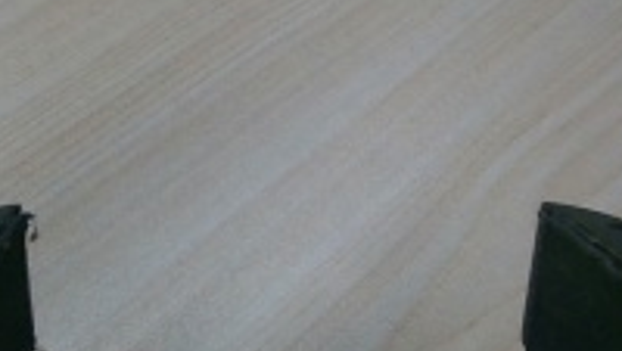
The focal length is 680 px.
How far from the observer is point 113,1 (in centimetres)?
17.2

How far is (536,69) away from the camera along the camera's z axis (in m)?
0.17

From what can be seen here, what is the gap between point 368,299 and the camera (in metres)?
0.14

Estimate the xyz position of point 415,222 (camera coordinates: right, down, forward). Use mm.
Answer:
(22, 10, 147)

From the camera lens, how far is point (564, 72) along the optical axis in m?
0.17

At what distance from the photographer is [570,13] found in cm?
18.6

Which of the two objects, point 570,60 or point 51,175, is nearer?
point 51,175

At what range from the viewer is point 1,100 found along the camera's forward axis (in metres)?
0.15

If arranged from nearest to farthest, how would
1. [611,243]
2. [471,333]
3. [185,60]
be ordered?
[611,243] → [471,333] → [185,60]

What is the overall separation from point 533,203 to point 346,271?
4.5 cm

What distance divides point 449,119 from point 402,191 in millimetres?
24

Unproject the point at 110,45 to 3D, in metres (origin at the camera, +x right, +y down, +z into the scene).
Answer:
(-0.050, -0.032, 0.164)

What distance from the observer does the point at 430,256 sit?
143 millimetres

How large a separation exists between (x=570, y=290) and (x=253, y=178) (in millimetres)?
75

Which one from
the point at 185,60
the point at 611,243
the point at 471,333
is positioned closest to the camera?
the point at 611,243

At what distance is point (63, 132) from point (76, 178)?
0.043 ft

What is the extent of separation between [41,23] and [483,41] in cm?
11.2

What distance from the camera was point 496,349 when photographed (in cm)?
13.4

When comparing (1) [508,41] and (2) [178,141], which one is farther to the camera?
(1) [508,41]

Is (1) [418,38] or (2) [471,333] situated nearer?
(2) [471,333]

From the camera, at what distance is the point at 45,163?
0.471 ft

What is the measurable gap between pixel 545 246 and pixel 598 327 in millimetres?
14

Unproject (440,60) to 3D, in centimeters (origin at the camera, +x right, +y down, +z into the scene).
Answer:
(3.1, -2.8, 17.2)
